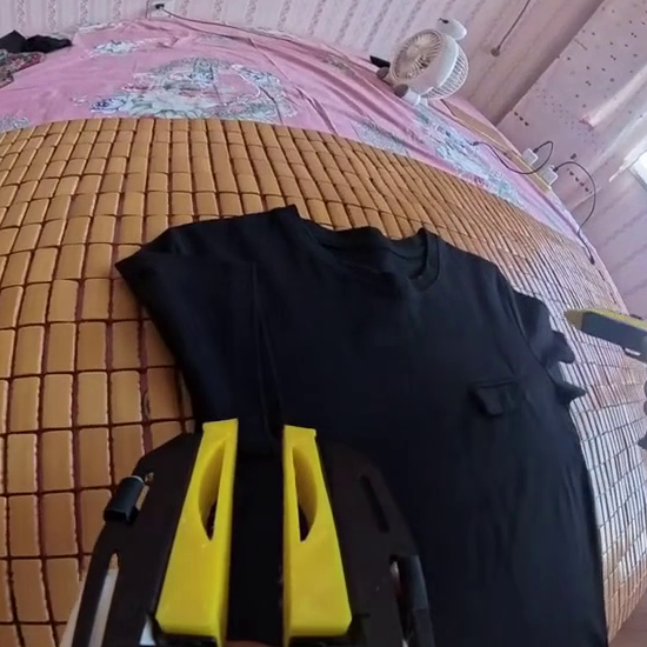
Is the point at column 205, row 314 nearer the camera than the point at column 108, row 177, or is it the reverse?
(A) the point at column 108, row 177
(B) the point at column 205, row 314
B

the depth at the point at column 505, row 427?
(A) 19.5 inches
(B) 11.9 inches
(C) 32.1 inches
B

Tell me how far into the scene the point at column 149, row 137 sits, measured from the camera.
(A) 5.1 inches
(B) 14.2 inches
(C) 23.8 inches
(D) 8.5 inches
B

The point at column 258, row 275 — depth?
(A) 10.9 inches
(B) 18.6 inches
A

How far from the camera would you say the point at column 444, row 272 is?
(A) 10.5 inches
(B) 15.3 inches
(C) 7.2 inches
B

Does the point at column 469, row 212 sit beyond the 10 inches mark from the camera?
(A) Yes
(B) No
A

The point at column 469, row 212 from the point at column 258, row 275, distance?
(A) 11.9 inches
(B) 17.3 inches
B

